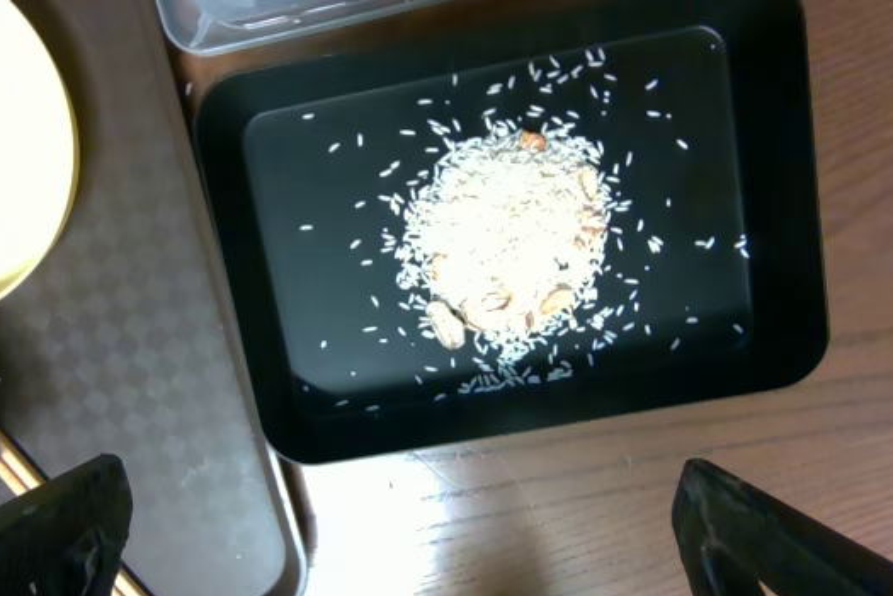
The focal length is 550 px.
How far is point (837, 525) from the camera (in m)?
0.310
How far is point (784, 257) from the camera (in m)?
0.269
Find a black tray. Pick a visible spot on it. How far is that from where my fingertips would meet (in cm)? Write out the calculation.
Where the fingertips would meet: at (393, 506), depth ≈ 9.5 cm
Black tray: at (723, 51), depth ≈ 27.1 cm
Ahead = object depth - fingertip depth = 27.1 - 9.5 = 17.6 cm
Right of the fingertips ≈ 16.3 cm
Down from the fingertips ≈ -16.0 cm
Distance = √(ahead² + right² + down²) = √(17.6² + 16.3² + (-16.0)²) = 28.8 cm
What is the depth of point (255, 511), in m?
0.315
